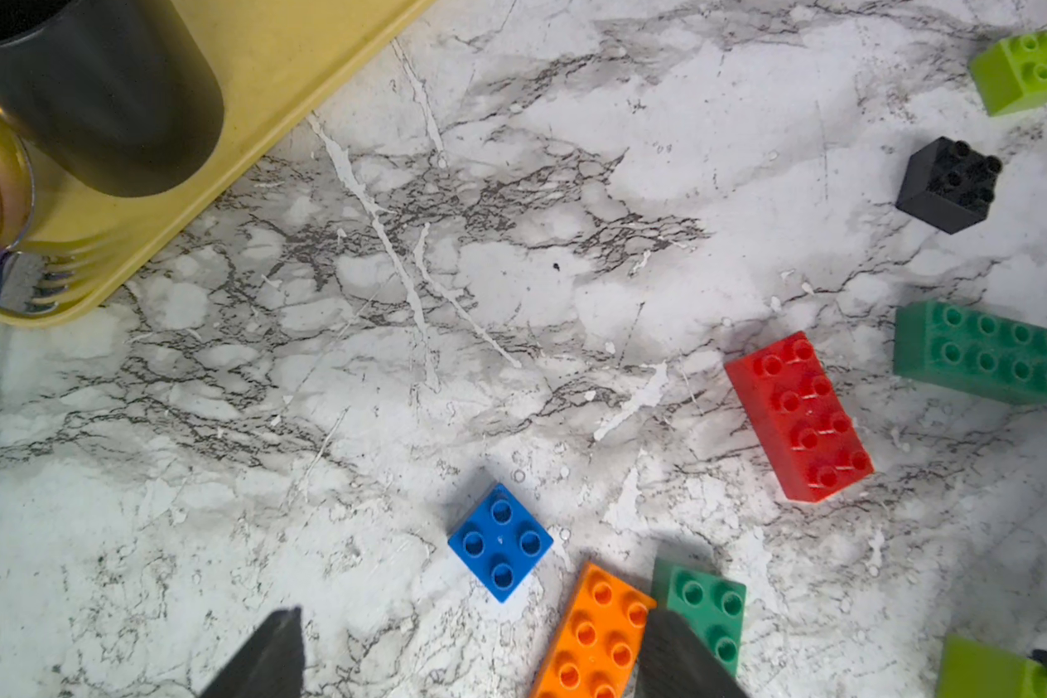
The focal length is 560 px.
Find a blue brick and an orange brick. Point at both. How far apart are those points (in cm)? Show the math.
Blue brick: pixel (499, 542), depth ~ 21.9 cm
Orange brick: pixel (587, 670), depth ~ 22.0 cm
Difference in the image plane ~ 5.9 cm
Depth difference = 22.0 - 21.9 = 0.1 cm
Straight-line distance = sqrt(difference in the image plane**2 + depth difference**2) = sqrt(5.9**2 + 0.1**2) = 5.9 cm
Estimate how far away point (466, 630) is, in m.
0.229
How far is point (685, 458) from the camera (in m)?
0.248
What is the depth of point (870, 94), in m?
0.288
